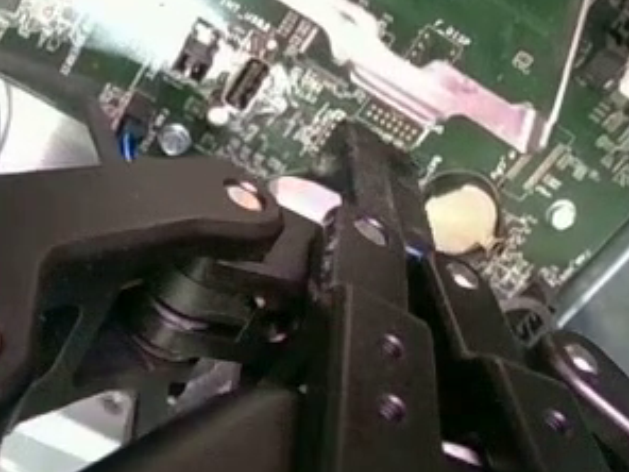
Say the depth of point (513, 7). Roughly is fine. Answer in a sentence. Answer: Relative to the camera, point (513, 7) sits at a depth of 8 in.
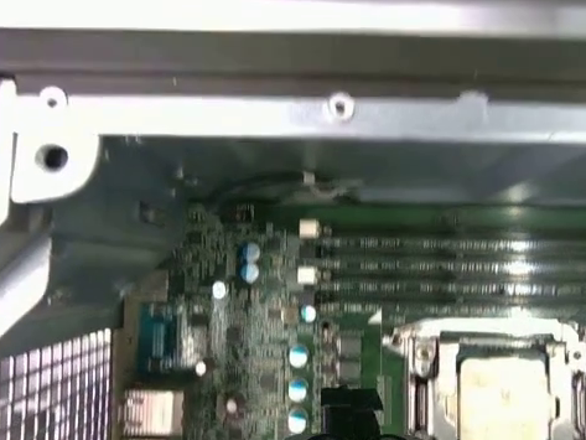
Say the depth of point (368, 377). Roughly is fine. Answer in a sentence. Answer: Relative to the camera, point (368, 377) sits at a depth of 9 in.
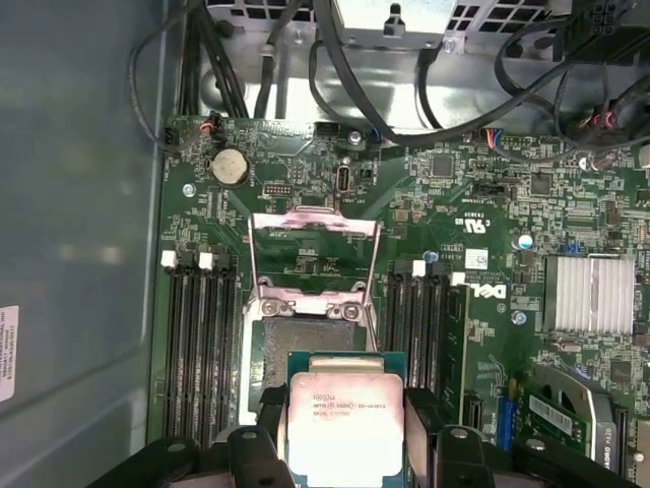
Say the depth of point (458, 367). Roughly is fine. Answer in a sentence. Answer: Relative to the camera, point (458, 367) sits at a depth of 8 in.
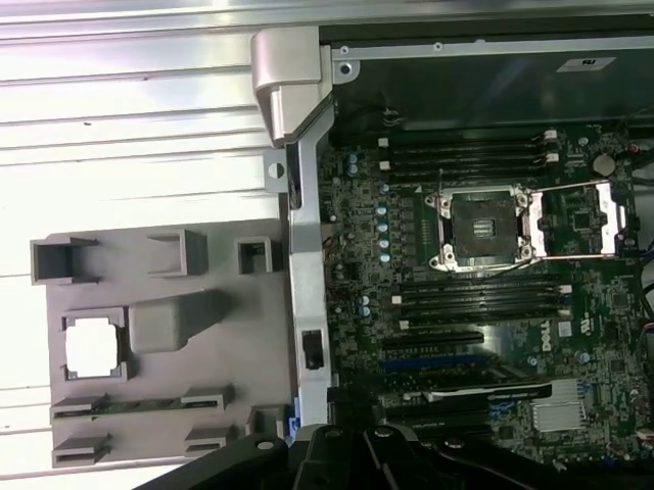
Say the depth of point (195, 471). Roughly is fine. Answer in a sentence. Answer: Relative to the camera, point (195, 471) sits at a depth of 4 in.
